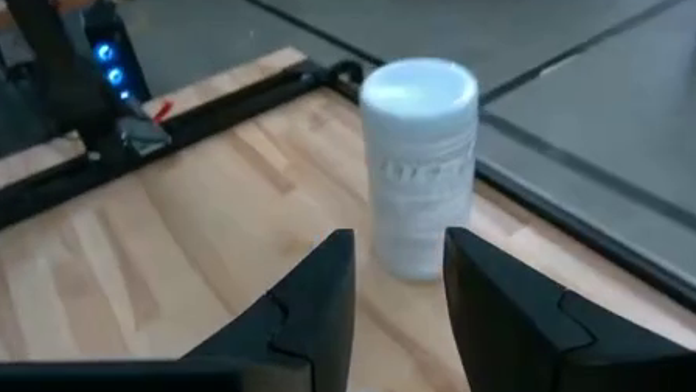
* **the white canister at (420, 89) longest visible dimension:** 22.6 cm.
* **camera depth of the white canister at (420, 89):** 45.2 cm.
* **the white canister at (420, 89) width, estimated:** 9.8 cm.
